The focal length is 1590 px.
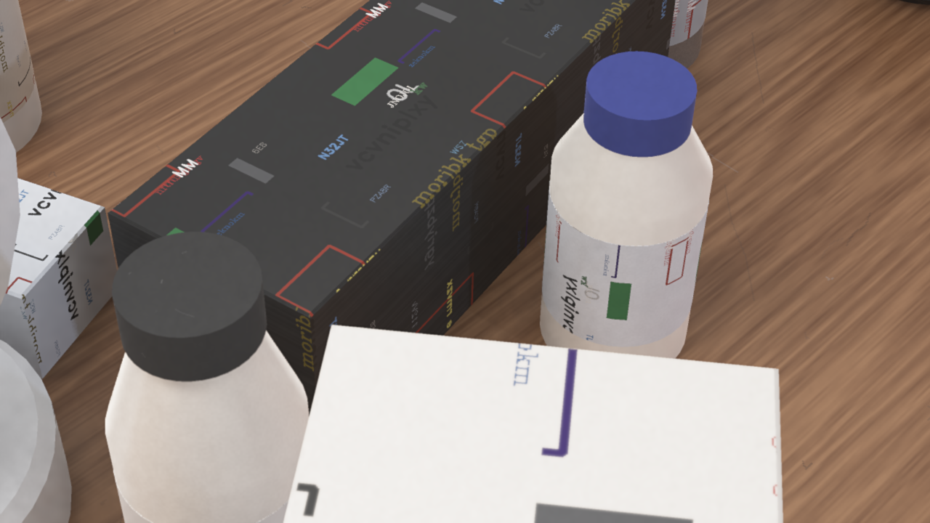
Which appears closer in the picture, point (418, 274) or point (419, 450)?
point (419, 450)

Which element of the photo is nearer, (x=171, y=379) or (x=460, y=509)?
(x=460, y=509)

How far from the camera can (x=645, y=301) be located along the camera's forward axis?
0.46 meters

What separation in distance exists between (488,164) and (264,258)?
0.08 meters

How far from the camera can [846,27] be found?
2.014 ft

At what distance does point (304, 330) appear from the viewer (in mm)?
419

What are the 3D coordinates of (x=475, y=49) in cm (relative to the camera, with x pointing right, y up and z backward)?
(0.3, 6.6, -49.5)

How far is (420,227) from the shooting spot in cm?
44.8

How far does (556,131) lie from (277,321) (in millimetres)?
127

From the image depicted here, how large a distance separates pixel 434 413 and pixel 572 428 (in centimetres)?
1.9

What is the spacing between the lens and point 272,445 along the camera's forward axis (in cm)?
33.7

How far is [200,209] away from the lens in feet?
1.45

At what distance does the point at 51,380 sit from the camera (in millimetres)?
480

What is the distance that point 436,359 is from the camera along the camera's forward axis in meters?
0.23

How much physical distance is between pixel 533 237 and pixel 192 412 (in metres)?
0.22

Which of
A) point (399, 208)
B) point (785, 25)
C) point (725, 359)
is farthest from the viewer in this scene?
point (785, 25)

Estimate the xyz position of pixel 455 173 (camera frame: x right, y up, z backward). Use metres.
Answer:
(-0.003, 0.025, -0.454)
